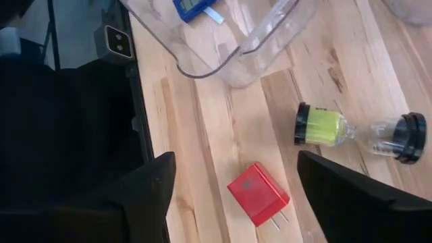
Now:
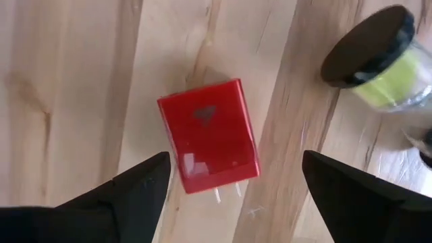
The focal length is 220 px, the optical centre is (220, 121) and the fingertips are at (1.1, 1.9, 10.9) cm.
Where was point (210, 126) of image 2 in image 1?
[250, 189]
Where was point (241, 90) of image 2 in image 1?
[261, 166]
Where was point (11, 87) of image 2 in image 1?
[177, 203]
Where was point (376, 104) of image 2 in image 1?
[328, 143]
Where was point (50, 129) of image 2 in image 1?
[195, 217]
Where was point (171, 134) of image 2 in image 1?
[236, 199]
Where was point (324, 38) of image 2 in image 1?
[290, 120]
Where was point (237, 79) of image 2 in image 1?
[257, 162]
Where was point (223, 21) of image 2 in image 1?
[242, 139]
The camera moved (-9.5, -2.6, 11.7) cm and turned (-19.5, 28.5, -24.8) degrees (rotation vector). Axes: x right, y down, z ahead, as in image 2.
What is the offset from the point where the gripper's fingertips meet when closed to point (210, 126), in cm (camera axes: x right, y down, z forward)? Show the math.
In image 1: (250, 189)
Lens distortion: small
With the camera's turn undone = (250, 189) rotated by (19.5, -28.5, 24.8) degrees = (124, 97)
Parallax in x = 124 - 210 = -86 px
Pixels from centre = 124 - 220 = -96 px
Depth = (focal length · move right - pixels from centre · move ahead) / parallax = (220 · (-9.5) - (-96) · 11.7) / (-86) = (-2090 - (-1123.2)) / (-86) = -966.8 / (-86) = 11.2 cm
Right of the camera = (x - centre x) · depth / focal length = (210 - 220) · 11.2 / 220 = -0.5 cm
Down from the camera = (y - centre y) · depth / focal length = (126 - 121) · 11.2 / 220 = 0.3 cm
Offset = (right, down, depth) - fingertips = (-0.5, 0.3, 11.2) - (1.1, 1.9, 10.9) = (-1.6, -1.6, 0.3) cm
Would the fingertips close on that exact spot? maybe
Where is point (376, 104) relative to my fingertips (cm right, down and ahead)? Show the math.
In image 1: (328, 143)
Lens distortion: small
With the camera's turn undone = (328, 143) rotated by (19.5, -28.5, 24.8) degrees = (212, 86)
Parallax in x = 212 - 376 = -164 px
Pixels from centre = 212 - 220 = -8 px
Depth = (focal length · move right - pixels from centre · move ahead) / parallax = (220 · (-9.5) - (-8) · 11.7) / (-164) = (-2090 - (-93.6)) / (-164) = -1996.4 / (-164) = 12.2 cm
Right of the camera ≈ 8.8 cm
Down from the camera ≈ -1.0 cm
Offset = (right, down, depth) - fingertips = (8.8, -1.0, 12.2) - (1.1, 1.9, 10.9) = (7.7, -2.9, 1.3) cm
Would the fingertips close on that exact spot? no
